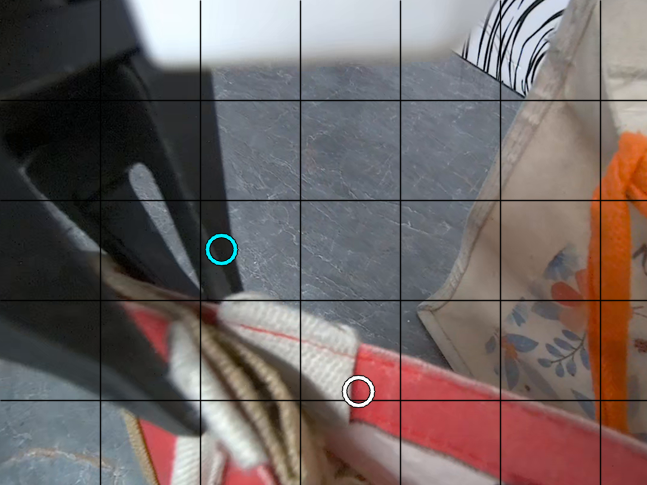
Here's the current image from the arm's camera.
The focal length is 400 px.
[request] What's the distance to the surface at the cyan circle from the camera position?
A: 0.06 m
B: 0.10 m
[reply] B
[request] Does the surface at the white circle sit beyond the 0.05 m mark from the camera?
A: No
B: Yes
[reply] B
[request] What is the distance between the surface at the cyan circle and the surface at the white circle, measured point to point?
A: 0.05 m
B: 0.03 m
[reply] A
